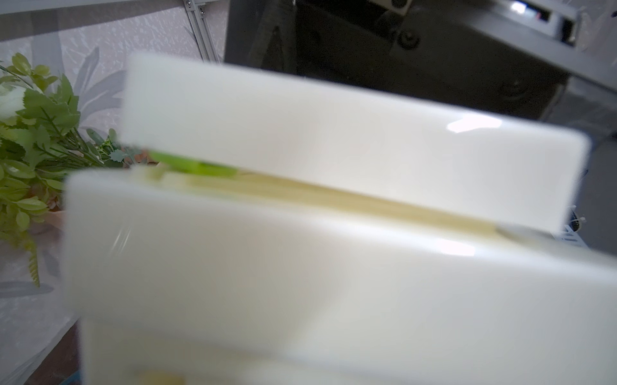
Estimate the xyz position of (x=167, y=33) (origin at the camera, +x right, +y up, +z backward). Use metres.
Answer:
(-0.355, 0.377, -0.547)

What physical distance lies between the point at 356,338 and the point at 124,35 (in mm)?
659

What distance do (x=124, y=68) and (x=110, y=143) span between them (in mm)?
179

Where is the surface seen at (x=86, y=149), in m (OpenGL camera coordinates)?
(-0.313, 0.056, -0.305)

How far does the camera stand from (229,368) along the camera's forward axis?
1.73 inches

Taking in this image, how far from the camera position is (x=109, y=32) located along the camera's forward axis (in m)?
0.425

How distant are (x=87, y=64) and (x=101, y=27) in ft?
0.250

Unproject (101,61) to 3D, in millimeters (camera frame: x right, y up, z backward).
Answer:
(-397, 236, -416)

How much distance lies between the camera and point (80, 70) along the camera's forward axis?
0.385 meters

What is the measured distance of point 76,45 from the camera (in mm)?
377

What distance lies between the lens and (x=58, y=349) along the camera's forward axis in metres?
0.333

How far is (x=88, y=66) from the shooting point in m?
0.395

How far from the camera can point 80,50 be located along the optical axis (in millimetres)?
383

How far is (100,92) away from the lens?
1.369 feet

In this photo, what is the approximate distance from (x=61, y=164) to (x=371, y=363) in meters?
0.408

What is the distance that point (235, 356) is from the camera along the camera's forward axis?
1.67 inches

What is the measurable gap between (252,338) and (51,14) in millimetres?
581

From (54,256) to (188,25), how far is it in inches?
23.65
